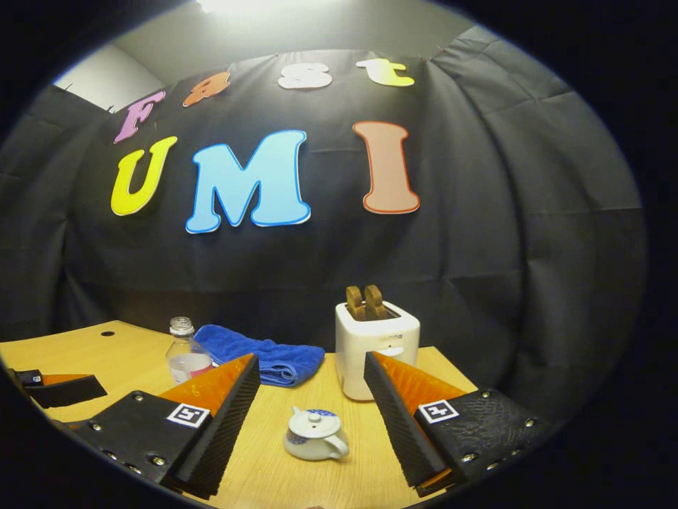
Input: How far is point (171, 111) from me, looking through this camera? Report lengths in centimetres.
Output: Depth: 51.6 centimetres.
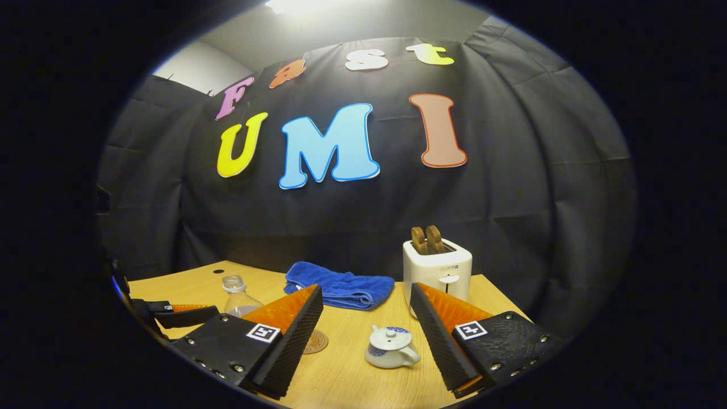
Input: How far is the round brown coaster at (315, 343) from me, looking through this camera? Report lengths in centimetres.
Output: Depth: 22.5 centimetres.
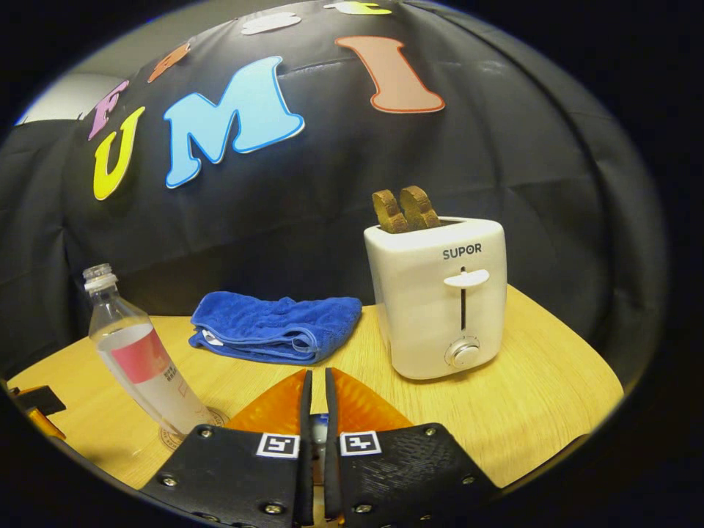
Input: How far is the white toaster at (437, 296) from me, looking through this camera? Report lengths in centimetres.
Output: Depth: 17.3 centimetres.
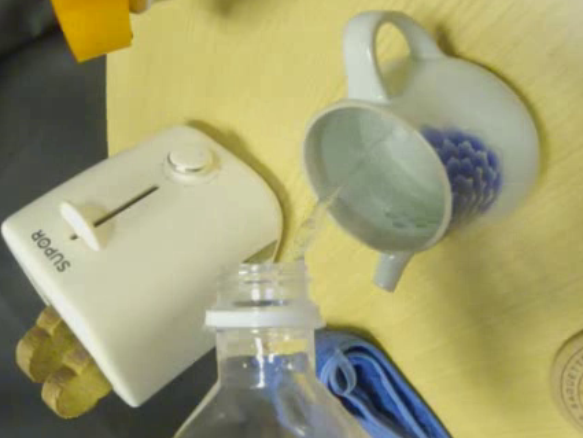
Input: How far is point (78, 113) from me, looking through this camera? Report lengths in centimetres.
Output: Depth: 51.6 centimetres.
